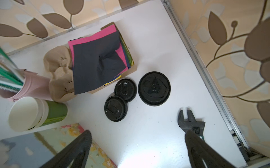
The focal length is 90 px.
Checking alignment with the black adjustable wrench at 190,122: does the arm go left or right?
Pretty sure it's right.
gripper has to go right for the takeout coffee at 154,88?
yes
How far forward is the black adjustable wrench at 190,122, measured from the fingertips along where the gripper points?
159 millimeters.
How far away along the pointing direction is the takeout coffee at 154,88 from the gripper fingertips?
Looks like 150 millimeters.
